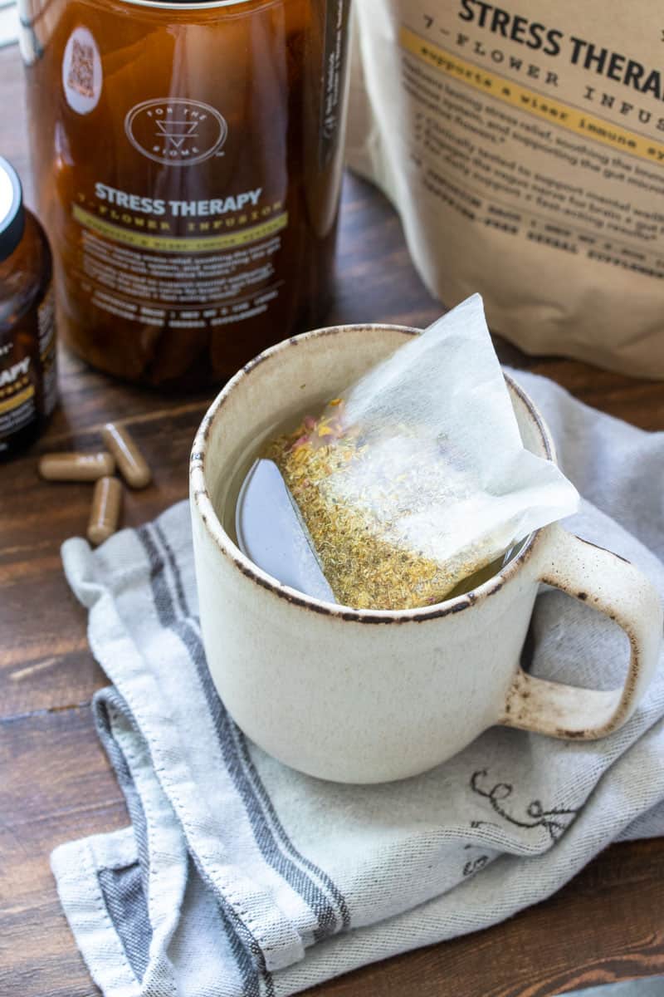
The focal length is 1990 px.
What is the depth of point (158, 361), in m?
0.564
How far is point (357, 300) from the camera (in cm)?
60.7
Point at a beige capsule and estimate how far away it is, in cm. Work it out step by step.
Pixel: (75, 467)
Endpoints: (38, 468), (114, 464)
Apparent size = sqrt((114 - 38)**2 + (468 - 464)**2) = 76 px
True size ~ 2.1 cm
Depth = focal length * true size / apparent size = 1990 * 2.1 / 76 = 55.0 cm
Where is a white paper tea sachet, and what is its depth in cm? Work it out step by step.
Pixel: (411, 477)
Endpoints: (298, 584), (504, 384)
Apparent size = sqrt((504 - 298)**2 + (584 - 384)**2) = 287 px
True size ~ 6.6 cm
Depth = focal length * true size / apparent size = 1990 * 6.6 / 287 = 45.8 cm
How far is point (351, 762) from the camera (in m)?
0.468
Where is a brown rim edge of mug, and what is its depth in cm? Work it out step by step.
Pixel: (309, 600)
Endpoints: (195, 435), (503, 582)
Apparent size = sqrt((503 - 195)**2 + (582 - 435)**2) = 341 px
True size ~ 7.4 cm
Depth = focal length * true size / apparent size = 1990 * 7.4 / 341 = 43.2 cm
